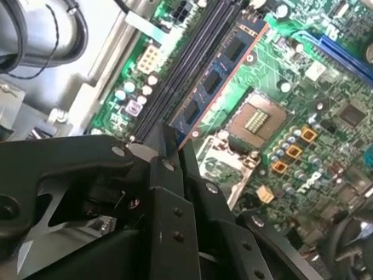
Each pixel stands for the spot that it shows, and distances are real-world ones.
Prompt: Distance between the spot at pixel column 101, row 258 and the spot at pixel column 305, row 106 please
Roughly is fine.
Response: Approx. 253 millimetres

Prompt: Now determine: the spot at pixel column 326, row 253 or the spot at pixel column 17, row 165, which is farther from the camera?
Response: The spot at pixel column 326, row 253

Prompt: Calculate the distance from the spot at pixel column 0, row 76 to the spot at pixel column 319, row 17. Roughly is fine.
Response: Approx. 230 millimetres

